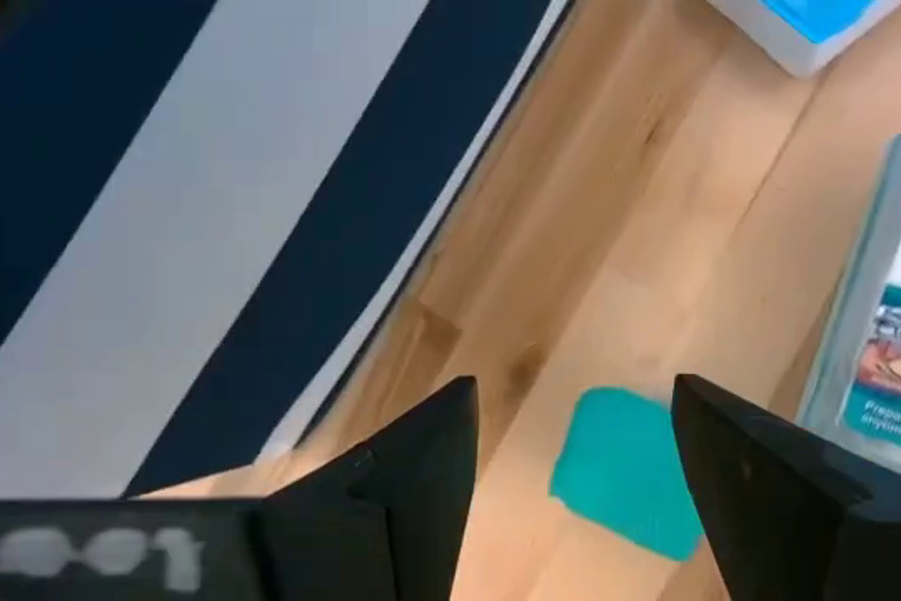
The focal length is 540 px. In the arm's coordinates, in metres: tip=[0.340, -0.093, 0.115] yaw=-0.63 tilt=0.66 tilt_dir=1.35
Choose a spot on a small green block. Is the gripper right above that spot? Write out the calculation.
Small green block: pixel (624, 471)
Spot straight below the gripper: (633, 417)
Error right in the image ~ -0.004 m
Error up in the image ~ -0.019 m
Image right, in the arm's axes = (cos(yaw), sin(yaw)) = (cos(-0.63), sin(-0.63)) = (0.808, -0.589)
Image up, in the arm's axes = (-sin(yaw), cos(yaw)) = (0.589, 0.808)
Move = error right * image right + error up * image up = -0.004 * (0.808, -0.589) + (-0.019) * (0.589, 0.808) = (-0.014, -0.013) m
Goal = tip + move = (0.340, -0.093) + (-0.014, -0.013) = (0.326, -0.106) m
Length of the move = sqrt((-0.014)**2 + (-0.013)**2) = 0.019 m
Lined up (within 0.02 m)? 0.019 < 0.02, so yes
